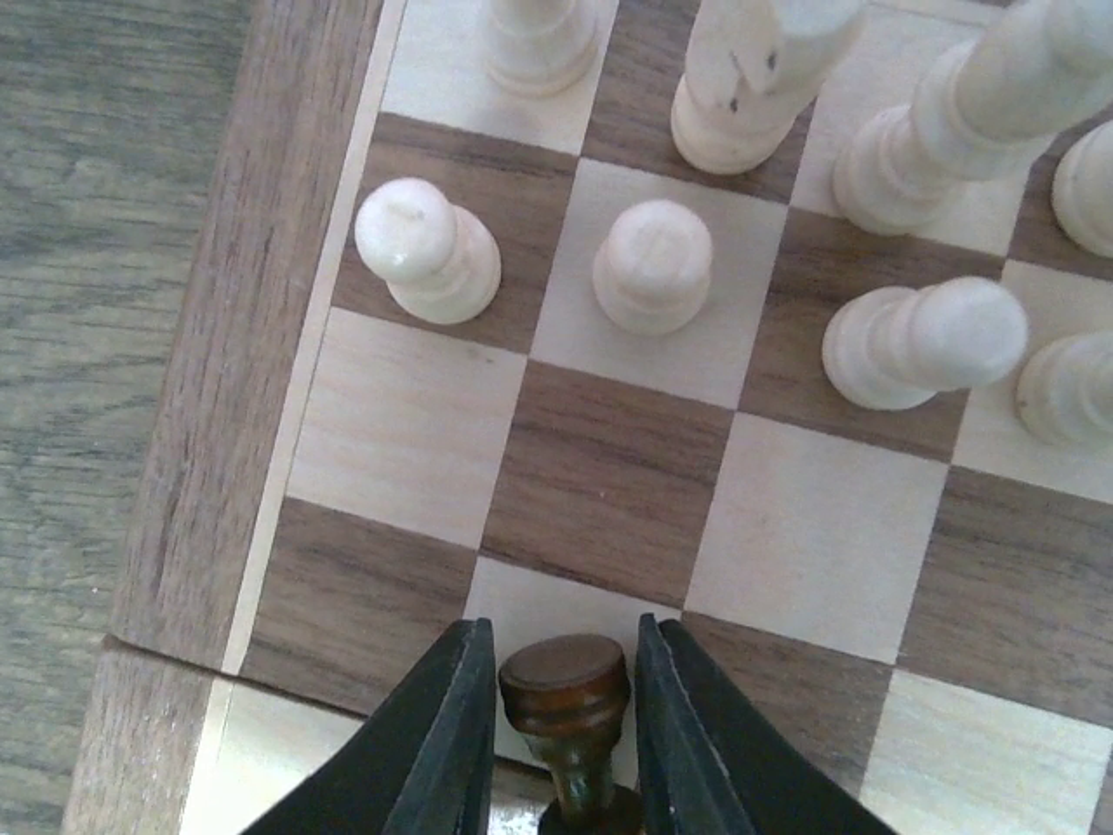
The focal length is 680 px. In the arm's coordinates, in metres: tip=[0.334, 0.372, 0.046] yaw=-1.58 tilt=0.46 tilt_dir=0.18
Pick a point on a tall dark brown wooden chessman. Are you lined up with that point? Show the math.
Tall dark brown wooden chessman: pixel (566, 686)
Going straight down, the gripper lands at: (564, 662)
Error right in the image ≈ 0.001 m
Error up in the image ≈ -0.001 m
Image right, in the arm's axes = (cos(yaw), sin(yaw)) = (cos(-1.58), sin(-1.58)) = (-0.009, -1.000)
Image up, in the arm's axes = (-sin(yaw), cos(yaw)) = (1.000, -0.009)
Move = error right × image right + error up × image up = 0.001 × (-0.009, -1.000) + (-0.001) × (1.000, -0.009) = (-0.001, -0.001) m
Goal = tip + move = (0.334, 0.372) + (-0.001, -0.001) = (0.333, 0.371) m
Distance to move = √((-0.001)² + (-0.001)²) = 0.001 m
Lined up (within 0.02 m)? 0.001 < 0.02, so yes
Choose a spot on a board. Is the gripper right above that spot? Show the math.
Board: pixel (543, 470)
Going straight down, the gripper lands at: (564, 662)
Error right in the image ≈ -0.003 m
Error up in the image ≈ 0.026 m
Image right, in the arm's axes = (cos(yaw), sin(yaw)) = (cos(-1.58), sin(-1.58)) = (-0.009, -1.000)
Image up, in the arm's axes = (-sin(yaw), cos(yaw)) = (1.000, -0.009)
Move = error right × image right + error up × image up = -0.003 × (-0.009, -1.000) + 0.026 × (1.000, -0.009) = (0.026, 0.003) m
Goal = tip + move = (0.334, 0.372) + (0.026, 0.003) = (0.360, 0.375) m
Distance to move = √(0.026² + 0.003²) = 0.026 m
Lined up (within 0.02 m)? 0.026 ≥ 0.02, so no
